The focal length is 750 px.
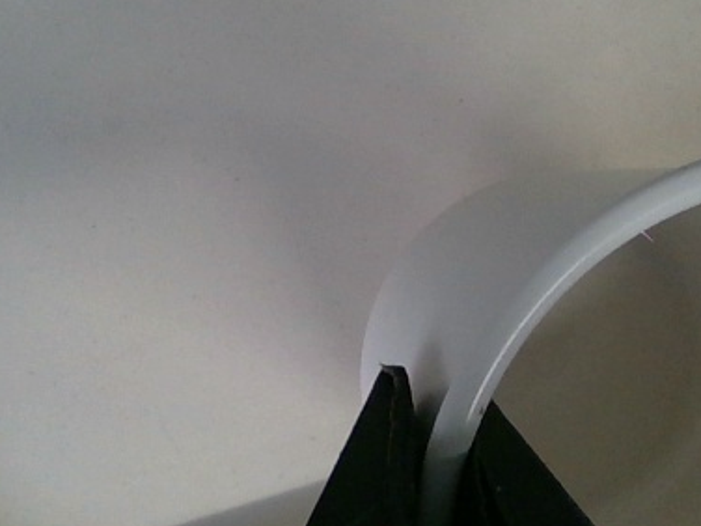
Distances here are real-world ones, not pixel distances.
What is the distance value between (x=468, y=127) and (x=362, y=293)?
0.052 meters

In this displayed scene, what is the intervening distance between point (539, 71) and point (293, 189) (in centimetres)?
7.3

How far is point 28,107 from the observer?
186 millimetres

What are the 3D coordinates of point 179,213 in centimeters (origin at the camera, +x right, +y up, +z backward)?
(-4.4, 1.3, -19.0)

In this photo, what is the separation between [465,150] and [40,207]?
110mm

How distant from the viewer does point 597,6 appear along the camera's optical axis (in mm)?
197

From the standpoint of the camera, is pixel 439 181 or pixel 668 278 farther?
pixel 439 181

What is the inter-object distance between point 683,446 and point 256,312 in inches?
4.17

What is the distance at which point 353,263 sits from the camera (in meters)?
0.194

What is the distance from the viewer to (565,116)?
0.198 metres

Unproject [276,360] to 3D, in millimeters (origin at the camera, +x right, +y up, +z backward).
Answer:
(-19, -25, -194)

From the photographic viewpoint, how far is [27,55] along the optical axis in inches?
7.33

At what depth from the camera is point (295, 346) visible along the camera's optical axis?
7.63 inches

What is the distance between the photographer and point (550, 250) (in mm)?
78

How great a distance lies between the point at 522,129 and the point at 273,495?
11.6 cm

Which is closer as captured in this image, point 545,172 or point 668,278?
point 668,278

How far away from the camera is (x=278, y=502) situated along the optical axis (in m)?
0.195

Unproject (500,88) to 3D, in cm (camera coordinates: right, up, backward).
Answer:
(4.0, 4.6, -19.6)

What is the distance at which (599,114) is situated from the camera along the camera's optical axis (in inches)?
7.81

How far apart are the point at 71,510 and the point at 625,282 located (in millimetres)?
149
